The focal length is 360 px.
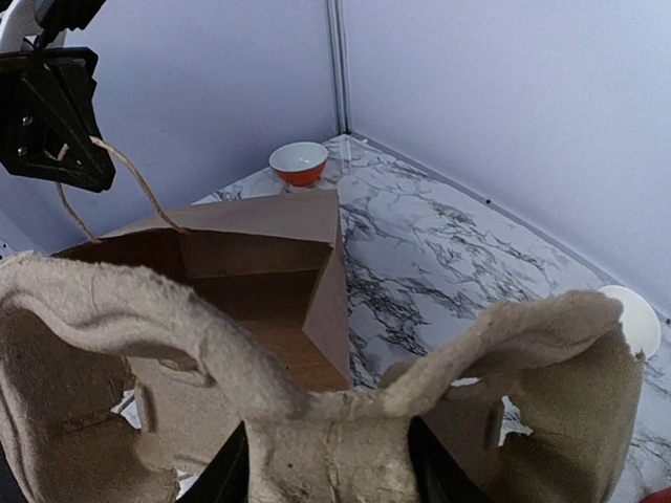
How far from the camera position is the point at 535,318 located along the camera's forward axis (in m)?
0.07

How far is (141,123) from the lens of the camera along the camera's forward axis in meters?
0.61

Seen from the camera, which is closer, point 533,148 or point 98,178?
point 98,178

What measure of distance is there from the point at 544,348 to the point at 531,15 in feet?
1.83

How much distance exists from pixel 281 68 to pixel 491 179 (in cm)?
51.1

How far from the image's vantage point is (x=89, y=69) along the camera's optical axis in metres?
0.18

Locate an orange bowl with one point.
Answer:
(299, 162)

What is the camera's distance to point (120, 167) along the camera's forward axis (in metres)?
0.63

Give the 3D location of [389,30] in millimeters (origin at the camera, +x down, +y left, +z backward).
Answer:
(-449, -129, -647)

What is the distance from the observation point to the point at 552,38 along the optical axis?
1.305ft

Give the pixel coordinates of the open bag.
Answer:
(241, 272)

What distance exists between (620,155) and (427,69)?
0.39 m

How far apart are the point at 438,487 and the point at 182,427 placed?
0.258ft

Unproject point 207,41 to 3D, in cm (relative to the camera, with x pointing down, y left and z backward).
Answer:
(-40.9, 23.7, -60.8)

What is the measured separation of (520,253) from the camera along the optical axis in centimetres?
53.0

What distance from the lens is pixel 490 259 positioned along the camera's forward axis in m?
0.53

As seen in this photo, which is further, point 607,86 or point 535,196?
point 535,196

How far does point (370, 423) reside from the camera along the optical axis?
0.06 metres

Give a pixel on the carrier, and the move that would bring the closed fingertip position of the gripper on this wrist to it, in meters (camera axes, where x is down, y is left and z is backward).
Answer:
(315, 419), offset (-0.021, 0.003, 0.033)

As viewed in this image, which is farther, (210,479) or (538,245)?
(538,245)
